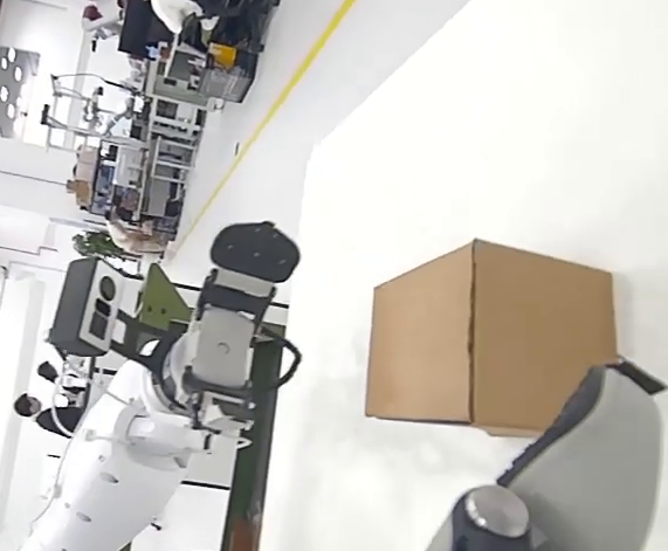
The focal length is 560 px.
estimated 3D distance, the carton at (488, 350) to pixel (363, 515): 1 ft
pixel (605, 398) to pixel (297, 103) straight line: 9 ft
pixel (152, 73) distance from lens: 12 ft
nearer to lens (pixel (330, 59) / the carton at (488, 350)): The carton at (488, 350)
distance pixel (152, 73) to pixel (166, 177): 4 ft
